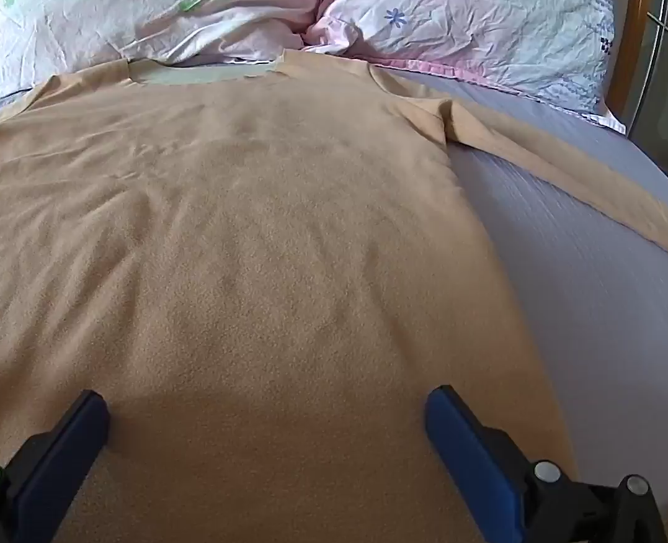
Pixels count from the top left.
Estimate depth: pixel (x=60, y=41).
30.4 centimetres or so.

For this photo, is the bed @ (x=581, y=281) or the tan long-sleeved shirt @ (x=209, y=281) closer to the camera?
the tan long-sleeved shirt

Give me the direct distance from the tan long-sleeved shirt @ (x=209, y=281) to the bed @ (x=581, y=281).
Straight line: 19.9 centimetres.

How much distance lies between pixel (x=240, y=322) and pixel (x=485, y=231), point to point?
The distance is about 13.6 centimetres.

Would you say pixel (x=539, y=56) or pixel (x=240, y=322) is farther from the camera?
I'd go with pixel (x=539, y=56).

